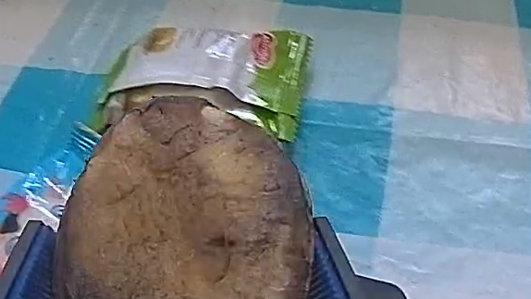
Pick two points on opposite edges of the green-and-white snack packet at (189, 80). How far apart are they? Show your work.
True size: about 7.8 cm
Edge pixels: (107, 75), (302, 87)
Apparent size = sqrt((302 - 107)^2 + (87 - 75)^2) = 195 px
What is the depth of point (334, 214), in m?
0.181
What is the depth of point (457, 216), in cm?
17.0
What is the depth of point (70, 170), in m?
0.204
